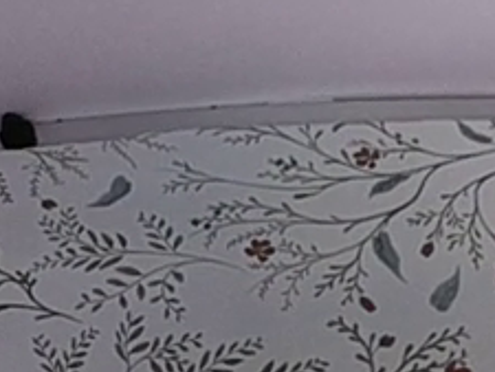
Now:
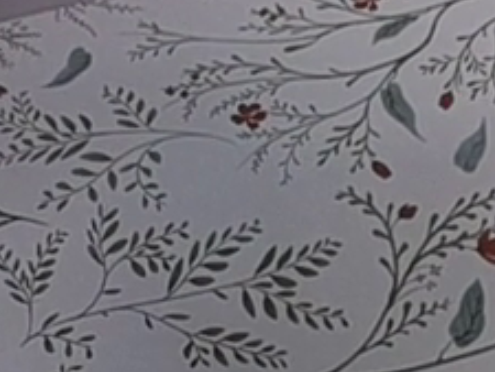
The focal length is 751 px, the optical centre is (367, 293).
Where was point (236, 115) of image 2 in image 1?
[249, 248]
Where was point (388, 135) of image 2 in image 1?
[375, 275]
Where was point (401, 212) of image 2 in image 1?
[381, 341]
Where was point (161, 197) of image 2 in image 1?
[181, 310]
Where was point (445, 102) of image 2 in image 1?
[426, 251]
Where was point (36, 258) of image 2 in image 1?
[70, 349]
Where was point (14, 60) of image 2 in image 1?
[64, 179]
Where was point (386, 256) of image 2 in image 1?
out of view
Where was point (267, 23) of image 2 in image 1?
[281, 172]
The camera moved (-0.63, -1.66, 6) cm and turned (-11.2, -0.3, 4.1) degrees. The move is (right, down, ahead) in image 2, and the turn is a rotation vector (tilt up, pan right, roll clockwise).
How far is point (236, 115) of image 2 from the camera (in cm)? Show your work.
Same point in image 1: (249, 248)
Lens distortion: too large to triangulate
Depth by eye ≈ 33.7 cm
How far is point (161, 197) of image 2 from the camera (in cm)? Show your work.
Same point in image 1: (181, 310)
Lens distortion: too large to triangulate
Depth by eye ≈ 32.1 cm
